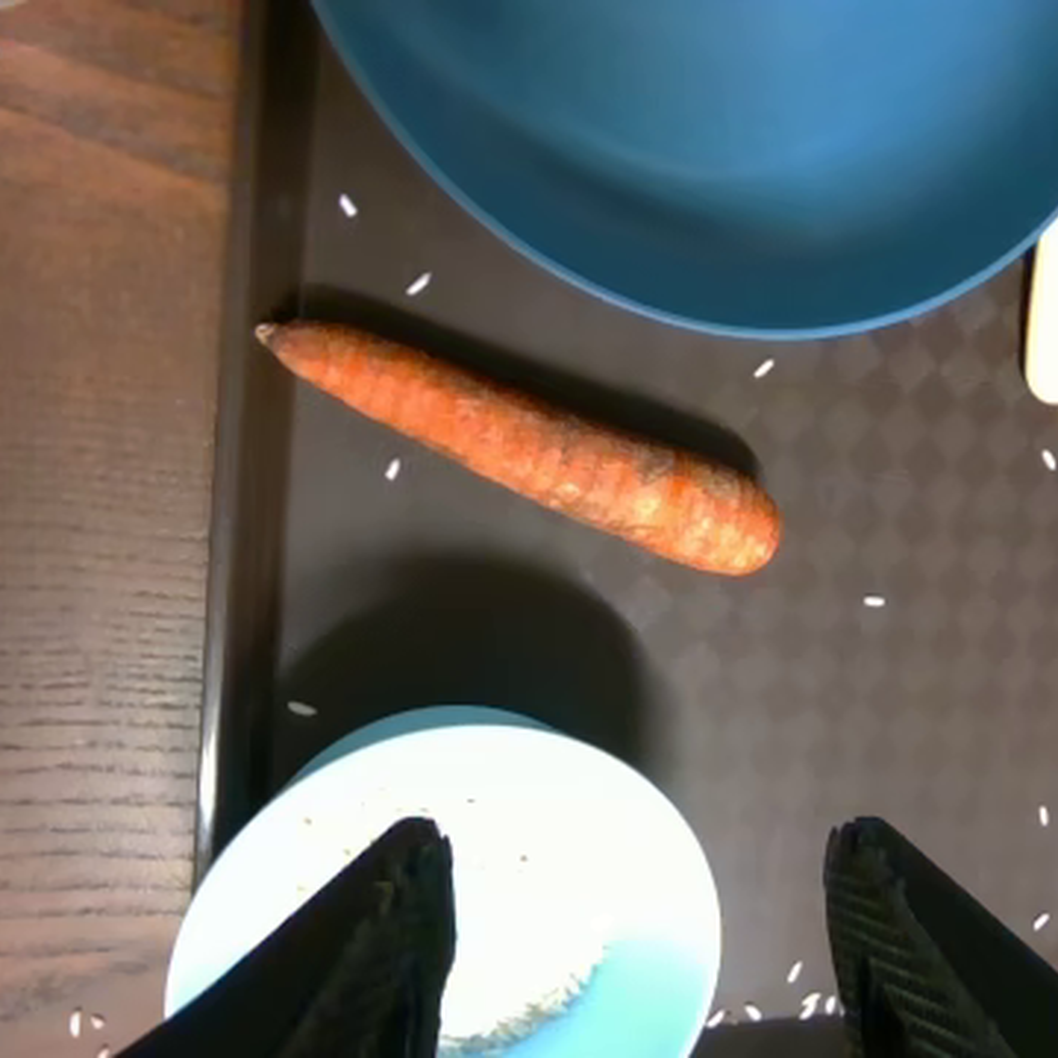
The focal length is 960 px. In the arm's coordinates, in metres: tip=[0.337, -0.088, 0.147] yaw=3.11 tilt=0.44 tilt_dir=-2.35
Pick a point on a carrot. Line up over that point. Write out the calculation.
Carrot: pixel (603, 474)
Where the gripper would land: (443, 585)
Offset right in the image ≈ 0.034 m
Offset up in the image ≈ 0.029 m
Image right, in the arm's axes = (cos(yaw), sin(yaw)) = (cos(3.11), sin(3.11)) = (-1.000, 0.032)
Image up, in the arm's axes = (-sin(yaw), cos(yaw)) = (-0.032, -1.000)
Move = offset right × image right + offset up × image up = 0.034 × (-1.000, 0.032) + 0.029 × (-0.032, -1.000) = (-0.035, -0.028) m
New position = tip + move = (0.337, -0.088) + (-0.035, -0.028) = (0.302, -0.116) m
Distance to move = √((-0.035)² + (-0.028)²) = 0.045 m
Lined up already (within 0.02 m)? 0.045 ≥ 0.02, so no
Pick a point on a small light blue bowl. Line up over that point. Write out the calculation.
Small light blue bowl: pixel (774, 166)
Where the gripper would land: (443, 585)
Offset right in the image ≈ 0.085 m
Offset up in the image ≈ 0.106 m
Image right, in the arm's axes = (cos(yaw), sin(yaw)) = (cos(3.11), sin(3.11)) = (-1.000, 0.032)
Image up, in the arm's axes = (-sin(yaw), cos(yaw)) = (-0.032, -1.000)
Move = offset right × image right + offset up × image up = 0.085 × (-1.000, 0.032) + 0.106 × (-0.032, -1.000) = (-0.088, -0.103) m
New position = tip + move = (0.337, -0.088) + (-0.088, -0.103) = (0.249, -0.191) m
Distance to move = √((-0.088)² + (-0.103)²) = 0.135 m
Lined up already (within 0.02 m)? 0.135 ≥ 0.02, so no
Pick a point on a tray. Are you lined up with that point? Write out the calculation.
Tray: pixel (962, 706)
Where the gripper would land: (443, 585)
Offset right in the image ≈ 0.155 m
Offset up in the image ≈ -0.046 m
Image right, in the arm's axes = (cos(yaw), sin(yaw)) = (cos(3.11), sin(3.11)) = (-1.000, 0.032)
Image up, in the arm's axes = (-sin(yaw), cos(yaw)) = (-0.032, -1.000)
Move = offset right × image right + offset up × image up = 0.155 × (-1.000, 0.032) + (-0.046) × (-0.032, -1.000) = (-0.154, 0.051) m
New position = tip + move = (0.337, -0.088) + (-0.154, 0.051) = (0.183, -0.037) m
Distance to move = √((-0.154)² + 0.051²) = 0.162 m
Lined up (within 0.02 m)? 0.162 ≥ 0.02, so no
